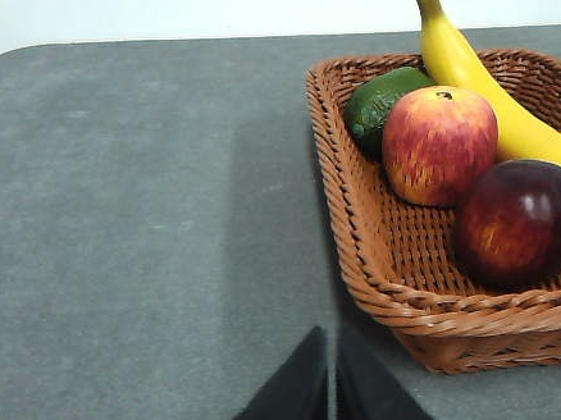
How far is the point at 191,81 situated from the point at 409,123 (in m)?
0.319

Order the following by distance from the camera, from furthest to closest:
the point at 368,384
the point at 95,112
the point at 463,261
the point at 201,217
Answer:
the point at 95,112, the point at 201,217, the point at 463,261, the point at 368,384

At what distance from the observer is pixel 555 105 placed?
1.332 ft

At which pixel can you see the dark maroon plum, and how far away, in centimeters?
[521,223], 26.3 centimeters

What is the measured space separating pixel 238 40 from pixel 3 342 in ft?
1.633

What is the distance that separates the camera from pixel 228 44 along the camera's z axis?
2.277ft

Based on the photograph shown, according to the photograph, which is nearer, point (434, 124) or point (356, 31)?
point (434, 124)

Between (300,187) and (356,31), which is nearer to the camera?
(300,187)

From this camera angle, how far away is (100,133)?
1.632 feet

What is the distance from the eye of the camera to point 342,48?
2.207 feet

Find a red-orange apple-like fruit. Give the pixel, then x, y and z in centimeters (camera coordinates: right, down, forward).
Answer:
[438, 145], at (8.9, -3.7, 32.2)

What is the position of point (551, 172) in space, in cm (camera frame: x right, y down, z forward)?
(13.2, -1.8, 27.3)

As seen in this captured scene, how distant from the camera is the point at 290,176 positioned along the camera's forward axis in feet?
1.393

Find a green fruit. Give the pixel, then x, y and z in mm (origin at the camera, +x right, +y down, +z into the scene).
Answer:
(377, 104), at (65, -71, 387)

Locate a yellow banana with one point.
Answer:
[493, 97]

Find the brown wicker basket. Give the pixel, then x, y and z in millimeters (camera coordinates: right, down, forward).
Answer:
(515, 310), at (86, 37, 208)

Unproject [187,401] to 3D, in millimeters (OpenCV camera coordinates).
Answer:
(-40, 84, 261)

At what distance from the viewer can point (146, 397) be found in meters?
0.264

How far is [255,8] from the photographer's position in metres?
0.695

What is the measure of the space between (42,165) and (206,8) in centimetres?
32.9

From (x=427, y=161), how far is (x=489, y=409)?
141 mm

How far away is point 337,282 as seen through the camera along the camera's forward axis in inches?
12.61
